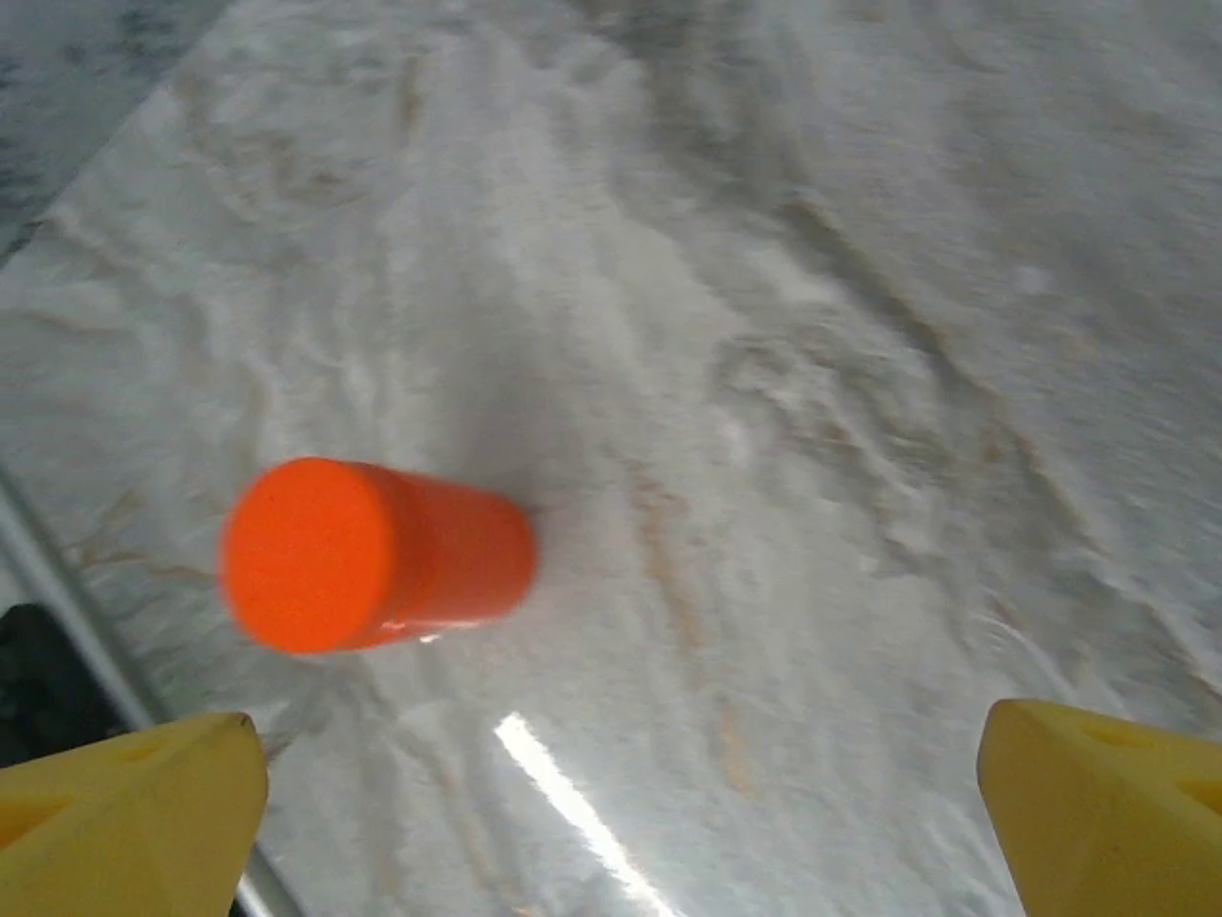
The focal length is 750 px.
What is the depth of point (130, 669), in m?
0.328
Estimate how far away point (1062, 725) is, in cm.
8.1
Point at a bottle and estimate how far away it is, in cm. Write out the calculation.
Location: (375, 554)
Edge pixels: (379, 467), (379, 644)
Size in pixels = 644 - 467 = 177 px
Real size ≈ 4.7 cm
Depth = focal length · real size / size in pixels = 750 · 4.7 / 177 = 19.9 cm
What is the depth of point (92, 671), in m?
0.333
